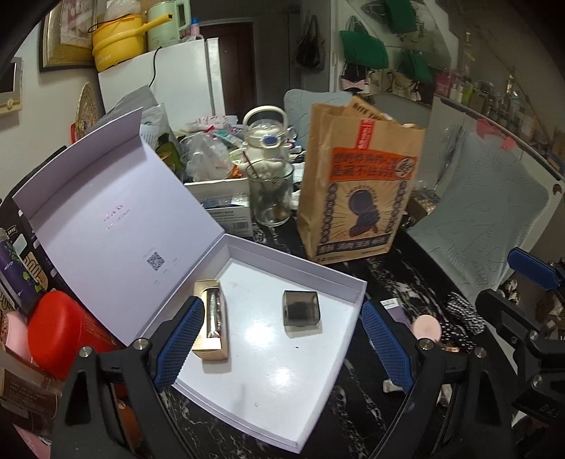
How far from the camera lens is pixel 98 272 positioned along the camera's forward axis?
19.2cm

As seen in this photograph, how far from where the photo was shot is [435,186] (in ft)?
4.328

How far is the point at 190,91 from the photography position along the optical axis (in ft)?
2.208

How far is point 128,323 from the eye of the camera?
201 mm

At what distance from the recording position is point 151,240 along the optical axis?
250 millimetres

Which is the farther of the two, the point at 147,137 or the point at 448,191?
the point at 448,191

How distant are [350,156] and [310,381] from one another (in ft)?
0.898

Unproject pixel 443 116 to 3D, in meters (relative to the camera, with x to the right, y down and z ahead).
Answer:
(1.160, -0.878, 1.040)

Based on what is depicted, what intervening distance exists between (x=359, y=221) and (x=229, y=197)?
22.1 cm

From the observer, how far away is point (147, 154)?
26.8cm

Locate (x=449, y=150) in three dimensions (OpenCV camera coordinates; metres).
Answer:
(1.175, -0.616, 1.082)

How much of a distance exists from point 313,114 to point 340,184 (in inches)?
3.66

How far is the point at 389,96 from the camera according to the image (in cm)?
167.4

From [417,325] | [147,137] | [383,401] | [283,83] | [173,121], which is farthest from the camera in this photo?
[283,83]

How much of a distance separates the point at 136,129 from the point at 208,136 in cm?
15.6

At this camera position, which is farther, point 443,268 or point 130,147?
point 443,268

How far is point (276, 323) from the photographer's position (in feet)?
0.928

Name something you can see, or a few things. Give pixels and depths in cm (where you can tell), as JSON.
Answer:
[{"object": "tall brown paper bag", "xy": [357, 198], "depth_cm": 27.5}, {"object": "glass cup", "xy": [272, 198]}, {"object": "red container", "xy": [67, 339]}, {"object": "kettle-shaped bottle", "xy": [265, 141], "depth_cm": 40.1}, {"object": "open white gift box", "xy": [247, 399], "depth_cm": 20.8}, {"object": "gold case", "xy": [212, 327], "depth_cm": 23.5}]
